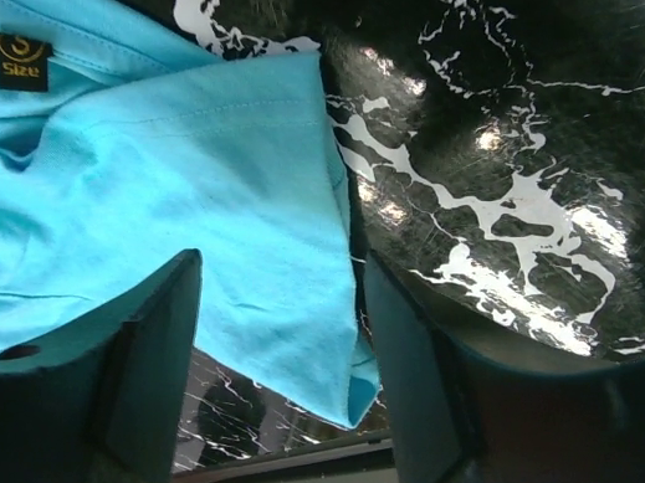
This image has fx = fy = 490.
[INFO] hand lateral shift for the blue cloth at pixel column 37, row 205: left: 9 cm
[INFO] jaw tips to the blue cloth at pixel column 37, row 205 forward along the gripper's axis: 4 cm
